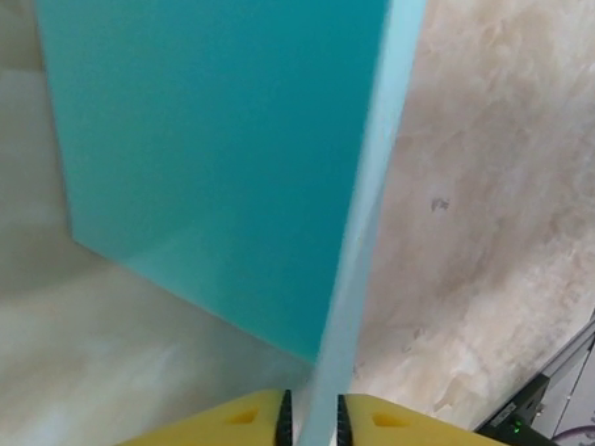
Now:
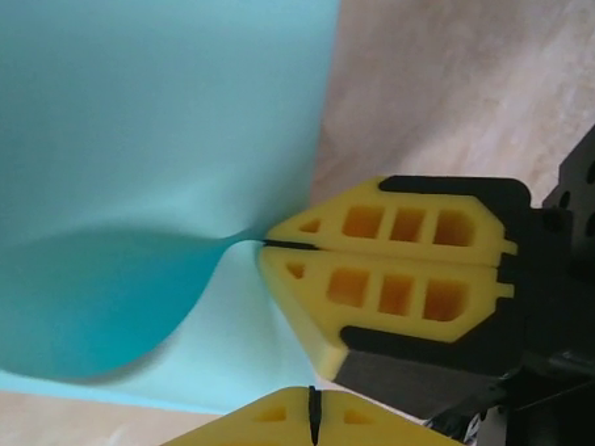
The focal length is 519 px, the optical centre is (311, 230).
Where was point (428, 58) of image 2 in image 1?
[481, 71]
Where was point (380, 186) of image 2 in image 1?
moved
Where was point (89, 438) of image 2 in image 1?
[149, 343]
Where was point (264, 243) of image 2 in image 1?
moved
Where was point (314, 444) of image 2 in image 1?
on the gripper
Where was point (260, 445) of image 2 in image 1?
on the gripper
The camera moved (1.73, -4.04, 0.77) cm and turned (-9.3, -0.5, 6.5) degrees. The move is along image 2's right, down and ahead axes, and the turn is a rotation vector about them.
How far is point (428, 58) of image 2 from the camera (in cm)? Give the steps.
In image 1: (481, 71)
Lens distortion: small
Without the rotation = (481, 71) rotated by (9.3, 0.5, -6.5) degrees = (473, -48)
Shift in y = -48 - 58 = -106 px
Pixels from centre = -48 - 230 = -278 px
Depth = (focal length × move down - pixels from centre × move ahead) / shift = (519 × (-4.04) - (-278) × 0.77) / (-106) = (-2096.76 - (-214.06)) / (-106) = -1882.7 / (-106) = 17.8 cm
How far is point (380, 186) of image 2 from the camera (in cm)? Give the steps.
In image 1: it moved, so can't triangulate
Depth by eye ≈ 14.0 cm
